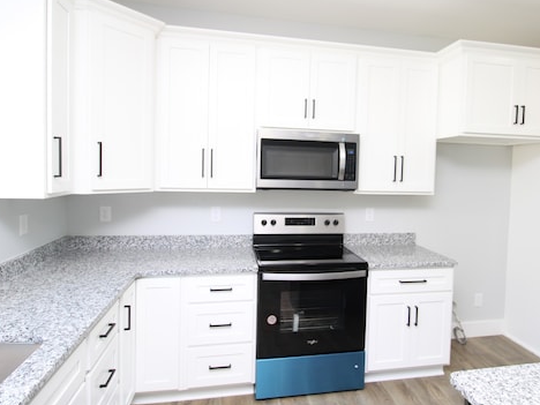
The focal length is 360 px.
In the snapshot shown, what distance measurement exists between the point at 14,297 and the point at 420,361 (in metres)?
2.44

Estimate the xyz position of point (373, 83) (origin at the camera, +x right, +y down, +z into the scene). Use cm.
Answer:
(75, -86, 256)

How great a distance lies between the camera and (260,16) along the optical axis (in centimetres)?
275

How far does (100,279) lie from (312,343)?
4.29 ft

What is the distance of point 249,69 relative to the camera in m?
2.45

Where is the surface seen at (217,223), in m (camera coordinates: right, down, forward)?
(-0.39, 0.16, 2.83)

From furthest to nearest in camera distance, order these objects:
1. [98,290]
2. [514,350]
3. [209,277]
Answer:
[514,350]
[209,277]
[98,290]

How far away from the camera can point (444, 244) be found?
10.2 ft

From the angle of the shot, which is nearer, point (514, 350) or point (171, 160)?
point (171, 160)

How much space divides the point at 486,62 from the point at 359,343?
2144 mm

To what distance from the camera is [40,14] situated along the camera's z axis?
1.72 meters

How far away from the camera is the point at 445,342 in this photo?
99.6 inches

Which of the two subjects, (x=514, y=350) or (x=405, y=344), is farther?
(x=514, y=350)

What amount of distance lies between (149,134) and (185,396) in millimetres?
1685

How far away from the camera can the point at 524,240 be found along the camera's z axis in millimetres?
2991

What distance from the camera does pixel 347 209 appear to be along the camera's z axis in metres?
2.93

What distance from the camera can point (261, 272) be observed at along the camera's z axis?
229 centimetres

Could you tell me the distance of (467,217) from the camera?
3.11 metres

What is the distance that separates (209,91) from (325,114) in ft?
2.66

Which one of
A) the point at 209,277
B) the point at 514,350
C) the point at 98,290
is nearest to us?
the point at 98,290

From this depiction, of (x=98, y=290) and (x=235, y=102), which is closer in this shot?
(x=98, y=290)

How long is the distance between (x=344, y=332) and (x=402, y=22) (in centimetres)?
235

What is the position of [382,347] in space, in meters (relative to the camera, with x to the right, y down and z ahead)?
(0.78, 1.00, 2.45)
